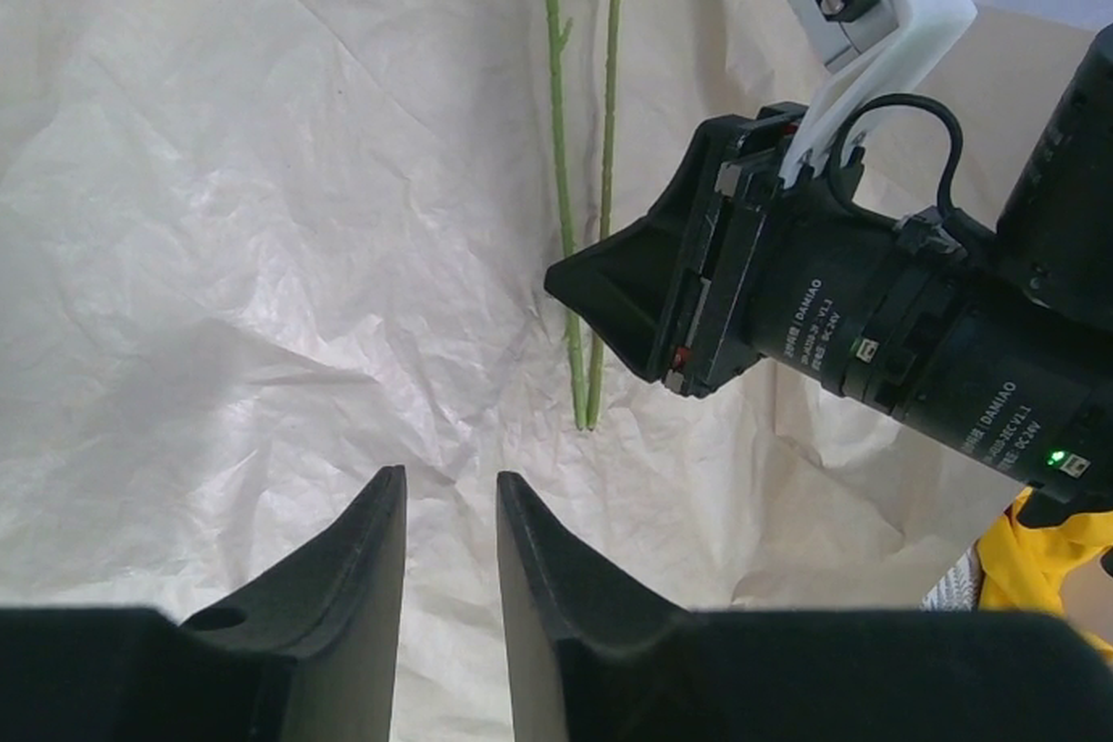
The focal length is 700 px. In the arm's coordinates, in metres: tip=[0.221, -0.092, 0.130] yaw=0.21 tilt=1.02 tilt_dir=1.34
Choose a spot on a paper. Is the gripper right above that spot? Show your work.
Paper: at (168, 221)
Spot straight below the gripper: (268, 448)
Error right in the picture ≈ -0.034 m
Error up in the picture ≈ 0.077 m
Picture right, in the arm's axes = (cos(yaw), sin(yaw)) = (cos(0.21), sin(0.21)) = (0.978, 0.208)
Picture up, in the arm's axes = (-sin(yaw), cos(yaw)) = (-0.208, 0.978)
Move = error right * picture right + error up * picture up = -0.034 * (0.978, 0.208) + 0.077 * (-0.208, 0.978) = (-0.049, 0.068) m
Goal = tip + move = (0.221, -0.092) + (-0.049, 0.068) = (0.172, -0.024) m
Length of the move = sqrt((-0.049)^2 + 0.068^2) = 0.084 m
Lined up (within 0.02 m)? 0.084 >= 0.02, so no
